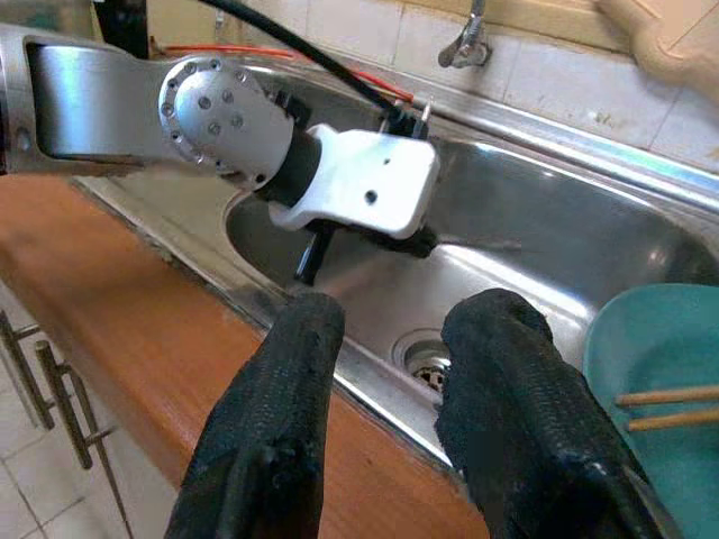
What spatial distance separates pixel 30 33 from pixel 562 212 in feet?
1.61

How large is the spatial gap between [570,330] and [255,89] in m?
0.43

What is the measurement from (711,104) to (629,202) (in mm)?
137

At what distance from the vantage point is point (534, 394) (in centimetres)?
6.6

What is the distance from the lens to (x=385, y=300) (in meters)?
0.53

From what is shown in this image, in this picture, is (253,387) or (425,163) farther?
(425,163)

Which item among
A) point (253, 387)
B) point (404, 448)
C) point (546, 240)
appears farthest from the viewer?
point (546, 240)

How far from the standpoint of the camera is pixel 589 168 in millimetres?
526

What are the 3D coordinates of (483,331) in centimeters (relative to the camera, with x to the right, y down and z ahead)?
(2.4, 1.3, 8.5)

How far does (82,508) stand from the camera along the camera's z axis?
0.88m

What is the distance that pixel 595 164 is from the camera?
522mm

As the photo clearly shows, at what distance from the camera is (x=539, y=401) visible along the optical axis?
6.5 centimetres

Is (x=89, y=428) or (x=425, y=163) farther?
(x=89, y=428)

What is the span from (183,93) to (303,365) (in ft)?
0.61

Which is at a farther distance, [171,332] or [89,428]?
[89,428]

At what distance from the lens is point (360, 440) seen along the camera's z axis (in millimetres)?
200

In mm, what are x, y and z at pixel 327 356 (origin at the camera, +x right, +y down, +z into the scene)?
(-5, 16, 80)

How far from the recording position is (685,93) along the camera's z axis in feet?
1.58

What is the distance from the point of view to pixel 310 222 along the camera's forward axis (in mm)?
273

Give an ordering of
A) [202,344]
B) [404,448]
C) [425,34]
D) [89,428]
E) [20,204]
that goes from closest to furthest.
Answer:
[404,448]
[202,344]
[20,204]
[89,428]
[425,34]

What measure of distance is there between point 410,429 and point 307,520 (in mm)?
149

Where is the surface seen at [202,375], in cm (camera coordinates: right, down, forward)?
(-7.6, 5.4, 22.1)

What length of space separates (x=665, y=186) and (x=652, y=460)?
0.40 m
